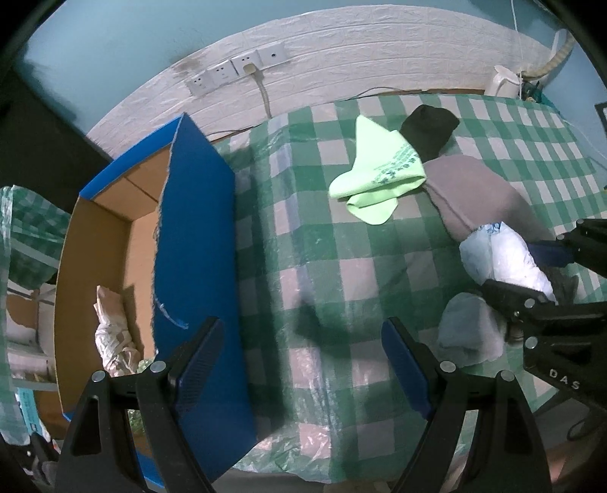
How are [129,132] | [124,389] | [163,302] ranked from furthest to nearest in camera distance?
[129,132]
[163,302]
[124,389]

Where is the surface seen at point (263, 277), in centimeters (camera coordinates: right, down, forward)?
(-3.6, 2.0, 21.6)

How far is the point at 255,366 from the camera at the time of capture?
0.195 metres

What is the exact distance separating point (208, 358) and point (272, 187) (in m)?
0.189

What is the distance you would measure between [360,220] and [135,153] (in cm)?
25.2

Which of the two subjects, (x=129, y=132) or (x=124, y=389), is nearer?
(x=124, y=389)

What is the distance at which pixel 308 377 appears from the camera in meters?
0.171

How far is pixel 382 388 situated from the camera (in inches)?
6.05

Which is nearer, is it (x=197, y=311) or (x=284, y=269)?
(x=197, y=311)

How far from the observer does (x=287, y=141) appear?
0.786ft

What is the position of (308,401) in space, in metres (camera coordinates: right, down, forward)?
(0.005, 0.120, 0.165)

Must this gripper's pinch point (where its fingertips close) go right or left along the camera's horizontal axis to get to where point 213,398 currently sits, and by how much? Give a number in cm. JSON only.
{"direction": "left", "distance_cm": 6.1}

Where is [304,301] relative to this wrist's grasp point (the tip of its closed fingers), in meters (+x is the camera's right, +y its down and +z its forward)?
(0.002, 0.003, 0.058)

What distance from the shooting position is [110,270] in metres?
0.258

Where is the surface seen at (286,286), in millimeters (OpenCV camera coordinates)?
(-14, 27, 200)

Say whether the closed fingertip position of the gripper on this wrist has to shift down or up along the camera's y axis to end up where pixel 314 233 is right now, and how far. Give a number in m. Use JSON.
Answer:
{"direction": "up", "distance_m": 0.054}

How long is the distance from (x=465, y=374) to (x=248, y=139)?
313 mm

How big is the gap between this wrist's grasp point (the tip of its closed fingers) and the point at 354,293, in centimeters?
6.8

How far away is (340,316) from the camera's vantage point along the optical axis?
0.177 metres

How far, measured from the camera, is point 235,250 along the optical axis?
23.8cm

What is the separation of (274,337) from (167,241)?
120 millimetres

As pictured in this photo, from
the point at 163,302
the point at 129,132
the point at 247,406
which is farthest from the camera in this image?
the point at 129,132

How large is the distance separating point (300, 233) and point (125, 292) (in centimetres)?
27.0

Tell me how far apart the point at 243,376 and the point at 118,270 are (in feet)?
0.845

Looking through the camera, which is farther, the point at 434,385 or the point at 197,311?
the point at 197,311

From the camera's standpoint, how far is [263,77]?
1.935 ft

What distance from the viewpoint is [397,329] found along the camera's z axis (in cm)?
9.6
